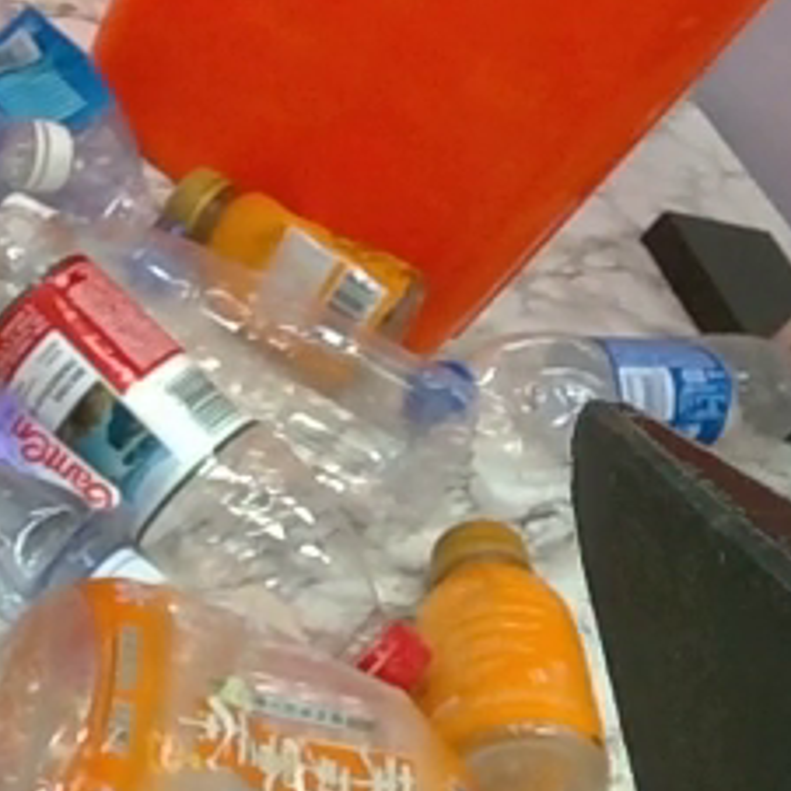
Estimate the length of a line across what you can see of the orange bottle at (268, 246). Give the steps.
Real span ≈ 12.0 cm
Edges: (169, 198), (411, 316)
Apparent span = √((411 - 169)² + (316 - 198)²) = 269 px
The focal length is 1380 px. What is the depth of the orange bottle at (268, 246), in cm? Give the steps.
Depth = focal length · real span / apparent span = 1380 · 12.0 / 269 = 61.6 cm
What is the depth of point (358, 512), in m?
0.574
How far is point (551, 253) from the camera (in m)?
0.801
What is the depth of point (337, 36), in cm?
60.0
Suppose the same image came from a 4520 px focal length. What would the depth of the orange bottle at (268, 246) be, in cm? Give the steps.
Depth = focal length · real span / apparent span = 4520 · 12.0 / 269 = 201.6 cm
